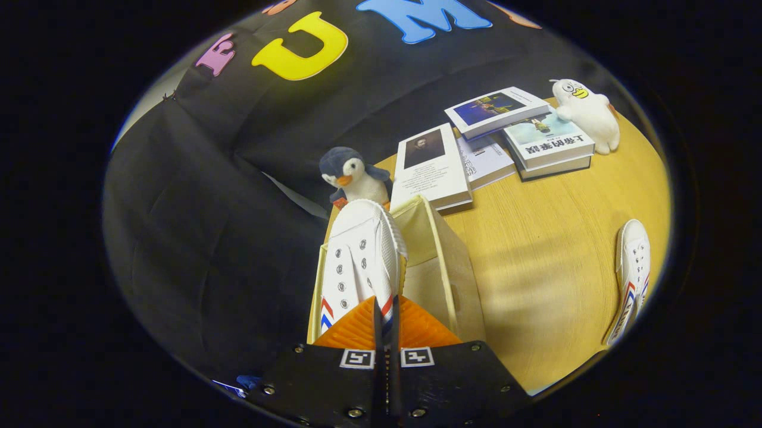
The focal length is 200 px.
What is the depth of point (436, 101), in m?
0.53
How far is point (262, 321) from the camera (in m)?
0.60
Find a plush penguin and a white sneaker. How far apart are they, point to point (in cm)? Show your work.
Plush penguin: at (361, 180), depth ≈ 44.3 cm
White sneaker: at (358, 257), depth ≈ 15.7 cm
Gap in the image plane ≈ 14.8 cm
Depth gap = 44.3 − 15.7 = 28.6 cm
Total distance = √(gap in the image plane² + depth gap²) = √(14.8² + 28.6²) = 32.2 cm
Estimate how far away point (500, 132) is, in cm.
34.1
